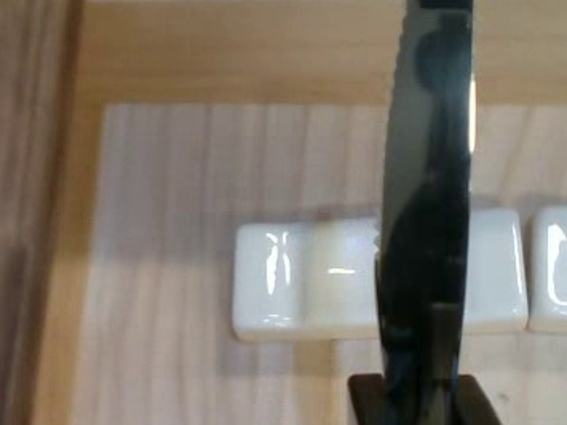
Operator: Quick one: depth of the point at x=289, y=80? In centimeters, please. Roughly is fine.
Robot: 37 centimeters
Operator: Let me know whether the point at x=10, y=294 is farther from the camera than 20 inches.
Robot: No
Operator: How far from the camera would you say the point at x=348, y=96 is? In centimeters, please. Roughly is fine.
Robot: 38 centimeters
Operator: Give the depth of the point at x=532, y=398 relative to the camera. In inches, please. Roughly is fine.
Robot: 14 inches
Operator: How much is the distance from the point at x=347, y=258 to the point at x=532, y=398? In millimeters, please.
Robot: 83 millimeters
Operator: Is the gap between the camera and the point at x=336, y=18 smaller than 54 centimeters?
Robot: Yes
